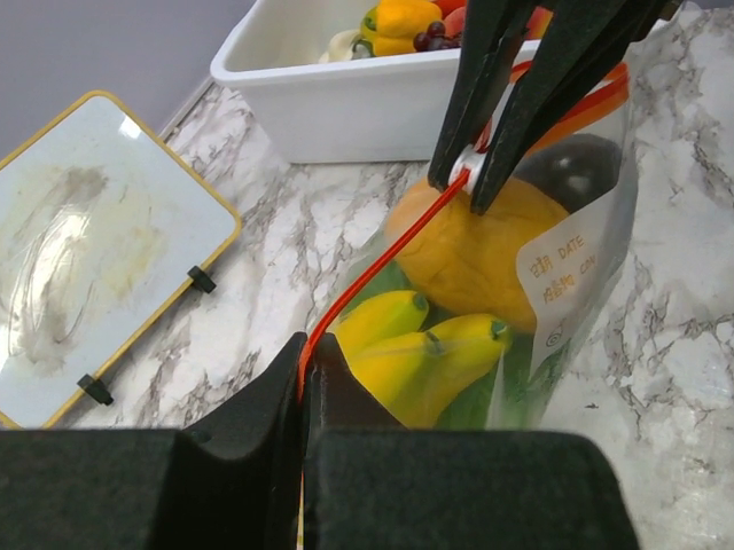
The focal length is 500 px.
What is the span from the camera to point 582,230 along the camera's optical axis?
199mm

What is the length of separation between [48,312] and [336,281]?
27.9cm

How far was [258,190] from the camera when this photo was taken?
0.604 m

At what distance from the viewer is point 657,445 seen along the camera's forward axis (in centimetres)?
34.8

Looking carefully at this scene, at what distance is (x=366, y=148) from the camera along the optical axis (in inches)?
21.97

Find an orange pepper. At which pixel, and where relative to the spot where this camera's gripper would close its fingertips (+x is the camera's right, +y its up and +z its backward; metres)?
(468,253), offset (0.054, 0.028, -0.038)

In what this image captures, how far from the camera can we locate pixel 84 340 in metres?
0.463

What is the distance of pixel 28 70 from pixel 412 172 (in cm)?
47.4

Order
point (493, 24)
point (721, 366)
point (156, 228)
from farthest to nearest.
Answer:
1. point (156, 228)
2. point (721, 366)
3. point (493, 24)

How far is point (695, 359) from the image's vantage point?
0.376 meters

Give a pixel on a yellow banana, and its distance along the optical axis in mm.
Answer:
(418, 350), 177 mm

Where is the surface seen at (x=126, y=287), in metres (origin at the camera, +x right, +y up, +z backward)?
(-0.242, -0.012, -0.483)

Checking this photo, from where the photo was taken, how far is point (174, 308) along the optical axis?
52.4 cm

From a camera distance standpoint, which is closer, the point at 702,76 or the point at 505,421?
the point at 505,421

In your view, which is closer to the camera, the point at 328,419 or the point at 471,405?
the point at 328,419

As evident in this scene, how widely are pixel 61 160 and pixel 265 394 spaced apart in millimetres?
497

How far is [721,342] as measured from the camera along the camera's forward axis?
0.379m

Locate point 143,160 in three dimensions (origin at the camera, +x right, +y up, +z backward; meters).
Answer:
(-0.233, 0.119, -0.504)

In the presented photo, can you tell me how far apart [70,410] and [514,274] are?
18.70 inches
